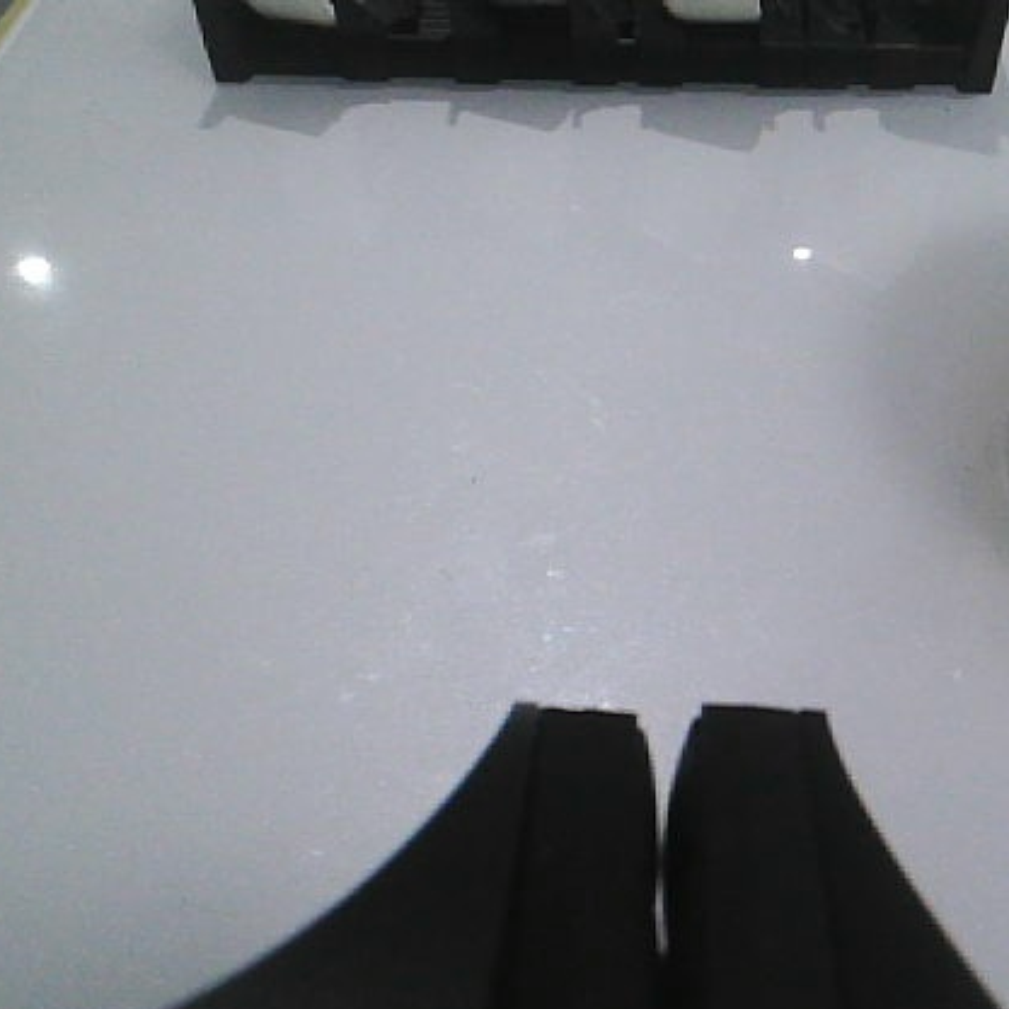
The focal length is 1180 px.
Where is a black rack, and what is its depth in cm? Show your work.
Pixel: (591, 42)
Edges: (206, 45), (1000, 45)
Size in the image = 1000 - 206 = 794 px
Physical size ~ 40.0 cm
Depth = focal length * physical size / size in the image = 1180 * 40.0 / 794 = 59.4 cm
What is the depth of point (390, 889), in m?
0.08
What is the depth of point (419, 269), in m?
0.52
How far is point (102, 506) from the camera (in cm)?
42.2
